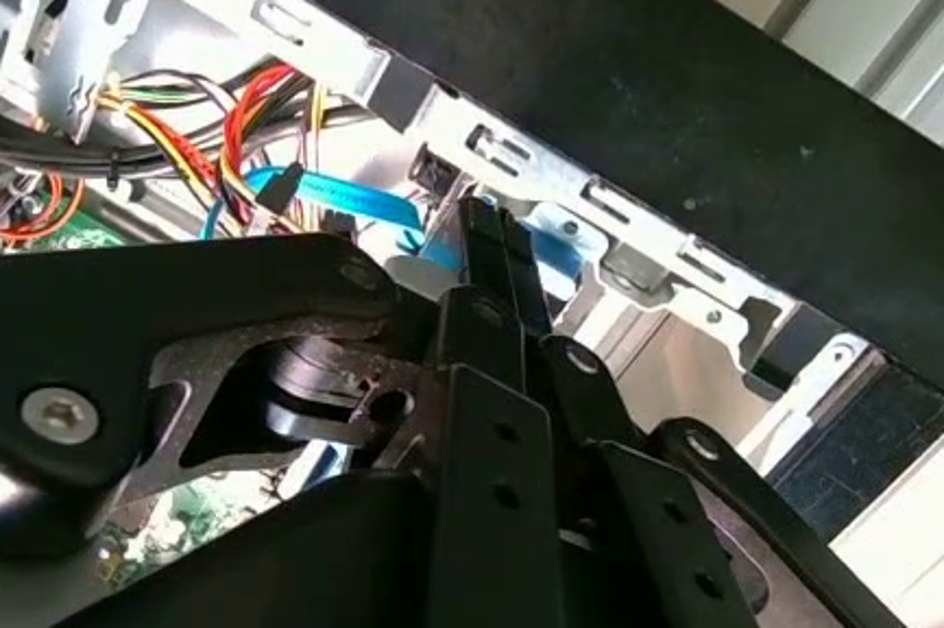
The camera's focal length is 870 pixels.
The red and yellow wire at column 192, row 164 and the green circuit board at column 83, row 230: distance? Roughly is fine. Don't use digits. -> one hundred seven millimetres
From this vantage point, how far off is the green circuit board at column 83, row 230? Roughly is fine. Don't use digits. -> three hundred fifty-two millimetres
